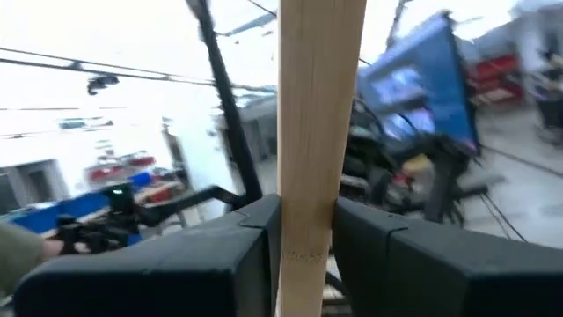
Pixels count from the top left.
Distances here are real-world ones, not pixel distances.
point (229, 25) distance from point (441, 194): 159.2 inches
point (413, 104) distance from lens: 40.7 inches
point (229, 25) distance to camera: 158.0 inches
